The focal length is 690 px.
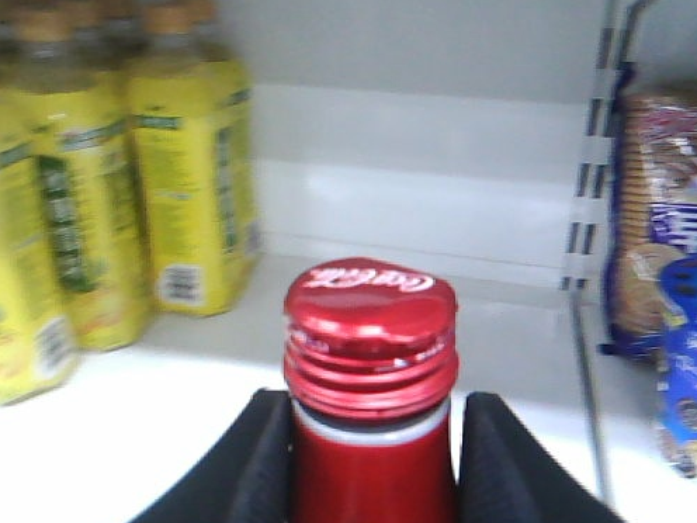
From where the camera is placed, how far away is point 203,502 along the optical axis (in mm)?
80

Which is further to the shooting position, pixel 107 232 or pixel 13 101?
pixel 107 232

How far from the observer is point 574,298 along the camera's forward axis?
1.836 ft

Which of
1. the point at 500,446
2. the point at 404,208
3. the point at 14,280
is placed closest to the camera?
the point at 500,446

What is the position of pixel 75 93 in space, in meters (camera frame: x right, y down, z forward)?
(-0.158, -0.098, 0.413)

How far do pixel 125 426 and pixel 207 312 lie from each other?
0.126 metres

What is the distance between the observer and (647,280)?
451 millimetres

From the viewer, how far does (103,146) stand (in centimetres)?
42.9

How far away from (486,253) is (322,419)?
1.634 ft

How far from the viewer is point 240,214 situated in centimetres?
54.4

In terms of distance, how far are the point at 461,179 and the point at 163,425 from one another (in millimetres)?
295

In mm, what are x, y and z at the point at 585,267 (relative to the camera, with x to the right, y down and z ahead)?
(195, 5, 565)

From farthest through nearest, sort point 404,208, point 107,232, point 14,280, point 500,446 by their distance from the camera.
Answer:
point 404,208 → point 107,232 → point 14,280 → point 500,446

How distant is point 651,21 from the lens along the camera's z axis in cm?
44.3

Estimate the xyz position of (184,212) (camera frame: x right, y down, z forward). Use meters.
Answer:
(-0.113, -0.034, 0.486)

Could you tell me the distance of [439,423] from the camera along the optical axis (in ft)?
0.324

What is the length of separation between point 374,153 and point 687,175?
0.774ft

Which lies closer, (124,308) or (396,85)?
(124,308)

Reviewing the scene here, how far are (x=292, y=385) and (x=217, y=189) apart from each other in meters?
0.407

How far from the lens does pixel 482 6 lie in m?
0.496

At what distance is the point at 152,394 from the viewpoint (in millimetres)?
435

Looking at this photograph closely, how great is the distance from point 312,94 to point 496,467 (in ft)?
1.622

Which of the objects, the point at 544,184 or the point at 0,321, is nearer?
the point at 0,321
